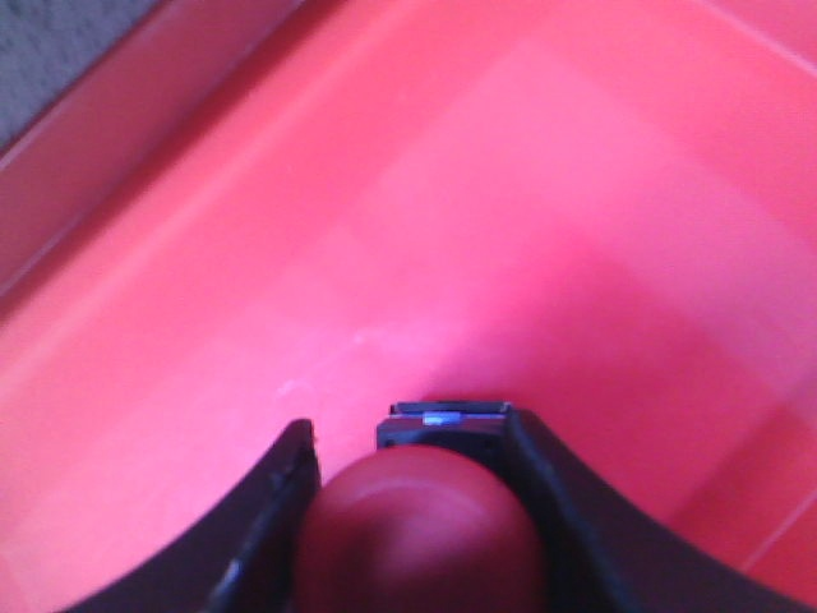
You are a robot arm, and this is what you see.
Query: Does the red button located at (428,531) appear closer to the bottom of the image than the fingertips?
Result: yes
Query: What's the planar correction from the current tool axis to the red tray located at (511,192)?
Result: right by 0.028 m, then up by 0.033 m
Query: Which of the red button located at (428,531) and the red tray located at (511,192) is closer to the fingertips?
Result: red button
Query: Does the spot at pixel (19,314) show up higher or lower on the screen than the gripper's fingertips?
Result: higher
